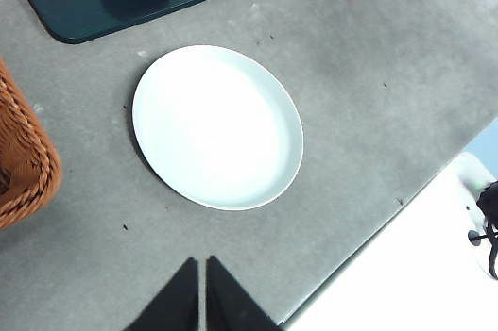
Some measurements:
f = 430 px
the plate physical width - 19.0 centimeters.
the plate depth value - 45.5 centimeters.
